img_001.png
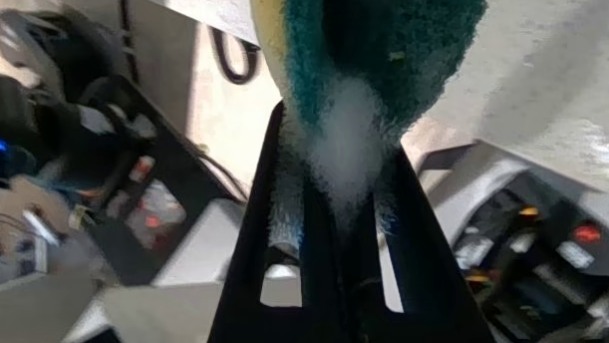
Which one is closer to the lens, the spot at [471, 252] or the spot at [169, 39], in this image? the spot at [471, 252]
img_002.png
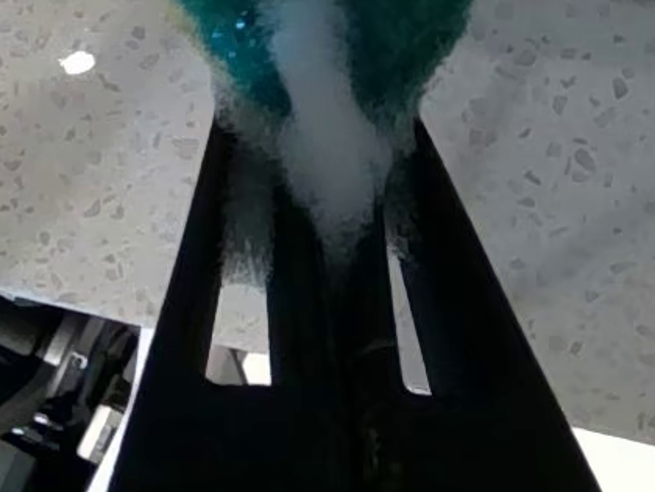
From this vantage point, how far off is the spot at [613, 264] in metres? 0.23 metres
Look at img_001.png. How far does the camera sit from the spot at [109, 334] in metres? 0.32 metres
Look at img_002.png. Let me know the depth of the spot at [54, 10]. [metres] 0.21 metres
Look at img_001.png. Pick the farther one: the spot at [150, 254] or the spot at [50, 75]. the spot at [50, 75]
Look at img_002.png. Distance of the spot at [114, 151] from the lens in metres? 0.22 metres
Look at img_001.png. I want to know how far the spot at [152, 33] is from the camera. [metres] 2.03 metres
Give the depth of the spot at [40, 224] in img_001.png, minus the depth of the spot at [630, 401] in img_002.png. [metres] 2.76 metres
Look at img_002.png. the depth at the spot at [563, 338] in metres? 0.23 metres
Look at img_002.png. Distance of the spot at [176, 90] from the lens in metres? 0.22 metres
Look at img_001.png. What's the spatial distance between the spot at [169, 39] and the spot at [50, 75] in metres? 0.40 metres
